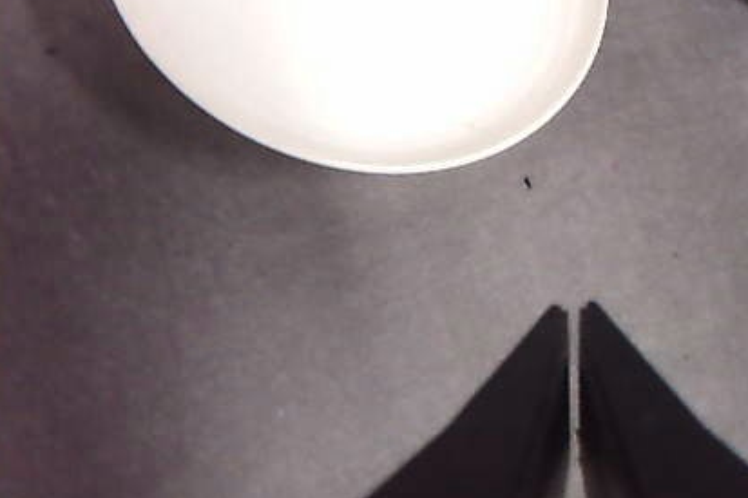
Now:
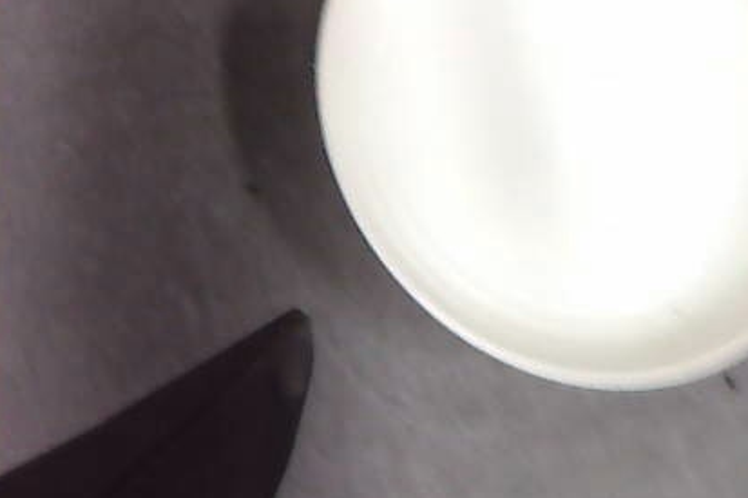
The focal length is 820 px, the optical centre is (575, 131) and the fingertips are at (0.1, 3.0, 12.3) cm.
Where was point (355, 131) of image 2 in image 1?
out of view
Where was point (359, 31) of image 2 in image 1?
out of view
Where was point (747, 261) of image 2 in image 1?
[529, 77]
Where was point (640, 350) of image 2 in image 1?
[434, 150]
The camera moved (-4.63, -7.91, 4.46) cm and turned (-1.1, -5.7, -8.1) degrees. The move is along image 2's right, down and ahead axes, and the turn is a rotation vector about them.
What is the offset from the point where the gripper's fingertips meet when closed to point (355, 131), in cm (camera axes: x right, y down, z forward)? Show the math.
Match in image 1: out of view, so can't triangulate
Depth by eye ≈ 27.3 cm
Right of the camera = (x - centre x) × depth / focal length = (355 - 575) × 27.3 / 820 = -7.3 cm
Down from the camera = (y - centre y) × depth / focal length = (131 - 131) × 27.3 / 820 = 0.0 cm
From the fingertips = (right, down, depth) - fingertips = (-7.3, 0.0, 27.3) - (0.1, 3.0, 12.3) = (-7.4, -3.0, 15.0) cm
Between the fingers? no
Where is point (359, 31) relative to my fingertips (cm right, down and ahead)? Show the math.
Match in image 1: out of view, so can't triangulate
Depth by eye ≈ 28.1 cm
Right of the camera = (x - centre x) × depth / focal length = (359 - 575) × 28.1 / 820 = -7.4 cm
Down from the camera = (y - centre y) × depth / focal length = (31 - 131) × 28.1 / 820 = -3.4 cm
From the fingertips = (right, down, depth) - fingertips = (-7.4, -3.4, 28.1) - (0.1, 3.0, 12.3) = (-7.5, -6.4, 15.8) cm
Between the fingers? no
